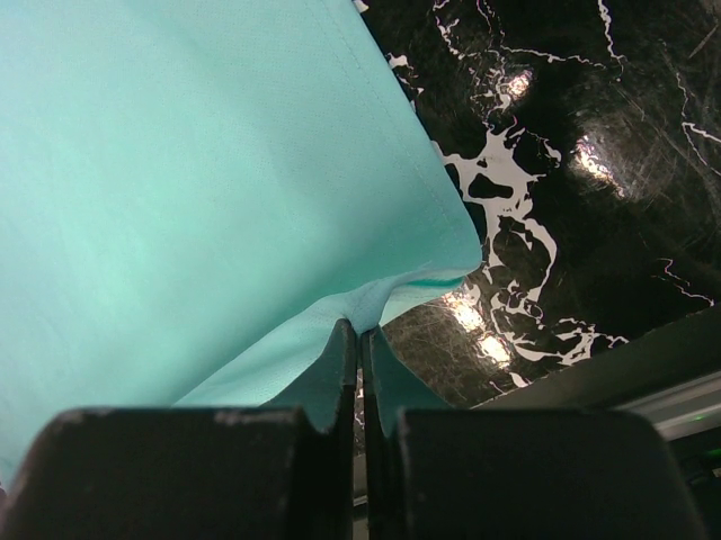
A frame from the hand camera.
The spot at pixel [159, 178] lies at roughly 240 mm from the camera.
The spot at pixel [530, 403] has a depth from the camera of 217 mm.
The camera sees the spot at pixel [159, 349] at a depth of 294 mm.
Relative to the camera, the spot at pixel [349, 125] sits at a depth of 193 mm.
In this image, the depth of the spot at pixel [388, 201] is roughly 201 mm.
Between the spot at pixel [518, 70] and the spot at pixel [156, 198], the one that comes first in depth is the spot at pixel [518, 70].
The real-world distance between the spot at pixel [530, 403] and the spot at pixel [518, 70] is approximately 152 mm.
